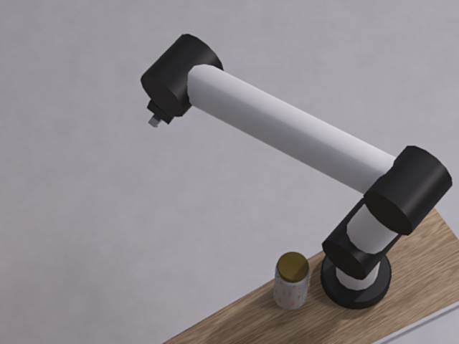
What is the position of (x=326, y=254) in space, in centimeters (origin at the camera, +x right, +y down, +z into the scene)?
(18.7, 16.0, 334.3)

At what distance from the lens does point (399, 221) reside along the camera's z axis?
300.2 centimetres

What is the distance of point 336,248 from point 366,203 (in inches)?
10.41

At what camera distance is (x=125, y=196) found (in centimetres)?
443.2

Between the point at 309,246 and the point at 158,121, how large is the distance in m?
1.038

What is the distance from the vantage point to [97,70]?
459.5 cm

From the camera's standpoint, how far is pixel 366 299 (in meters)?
3.438

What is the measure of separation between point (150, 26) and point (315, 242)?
76.6 centimetres

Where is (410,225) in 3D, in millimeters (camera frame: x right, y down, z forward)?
(311, 92, 2980)

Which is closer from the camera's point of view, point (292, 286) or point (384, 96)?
point (292, 286)

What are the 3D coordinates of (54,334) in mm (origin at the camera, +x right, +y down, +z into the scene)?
(-429, 399, 4263)

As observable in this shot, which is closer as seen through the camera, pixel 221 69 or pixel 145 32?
pixel 221 69

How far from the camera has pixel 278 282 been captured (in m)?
3.365

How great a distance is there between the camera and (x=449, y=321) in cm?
345.3

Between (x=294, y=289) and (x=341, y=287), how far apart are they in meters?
0.130

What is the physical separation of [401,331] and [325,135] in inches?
21.50

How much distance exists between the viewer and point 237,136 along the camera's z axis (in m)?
4.510

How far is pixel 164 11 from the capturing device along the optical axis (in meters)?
4.677

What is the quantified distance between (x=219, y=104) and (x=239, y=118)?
0.051 metres

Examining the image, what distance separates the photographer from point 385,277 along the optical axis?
3.460m
